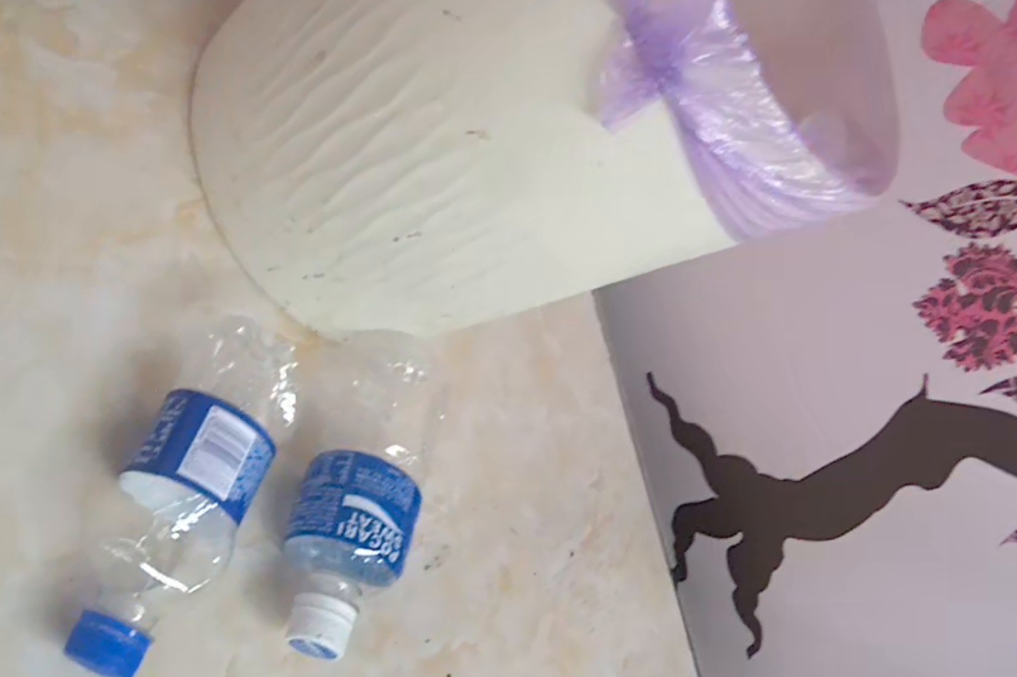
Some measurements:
<question>Pretend the robot grabs the barcode and brings it to the blue-labelled bottle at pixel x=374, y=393. Does the gripper carry it left or right in the frame?
A) right
B) left</question>
<answer>A)</answer>
<question>Does the blue-labelled bottle exceed the width that fits between gripper fingers opened to 0.05m?
A) No
B) Yes</question>
<answer>B)</answer>
